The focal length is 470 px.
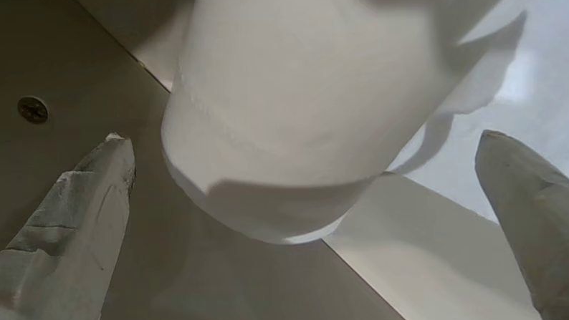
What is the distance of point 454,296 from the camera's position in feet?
0.683

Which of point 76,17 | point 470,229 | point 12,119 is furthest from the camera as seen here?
point 470,229

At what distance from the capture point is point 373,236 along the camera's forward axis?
0.191 metres

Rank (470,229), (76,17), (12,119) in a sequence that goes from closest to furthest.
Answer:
(12,119), (76,17), (470,229)

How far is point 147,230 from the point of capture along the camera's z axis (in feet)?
0.430

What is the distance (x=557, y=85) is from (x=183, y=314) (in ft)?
0.410

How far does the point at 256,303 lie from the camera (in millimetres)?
154

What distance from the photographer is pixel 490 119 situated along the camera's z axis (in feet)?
0.478

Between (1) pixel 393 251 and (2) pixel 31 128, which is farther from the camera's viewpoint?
(1) pixel 393 251

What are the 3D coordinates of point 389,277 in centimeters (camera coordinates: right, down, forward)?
(4.6, 5.2, 20.7)

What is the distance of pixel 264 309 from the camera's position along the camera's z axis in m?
0.155

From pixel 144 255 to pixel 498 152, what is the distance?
3.88 inches

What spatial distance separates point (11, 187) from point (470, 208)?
0.149 metres

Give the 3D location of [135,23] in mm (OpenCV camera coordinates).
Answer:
(-47, -43, 144)

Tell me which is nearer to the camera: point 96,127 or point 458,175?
point 96,127

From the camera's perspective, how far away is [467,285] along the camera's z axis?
0.202m

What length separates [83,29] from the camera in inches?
5.52

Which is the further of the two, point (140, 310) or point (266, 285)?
point (266, 285)

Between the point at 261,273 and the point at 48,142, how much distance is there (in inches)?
3.22

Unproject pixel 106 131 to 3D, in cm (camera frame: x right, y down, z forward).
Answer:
(-5.2, -0.9, 13.3)

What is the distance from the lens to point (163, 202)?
139 mm

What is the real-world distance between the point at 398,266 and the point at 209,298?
9.5 centimetres

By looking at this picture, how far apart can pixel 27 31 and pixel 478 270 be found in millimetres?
186
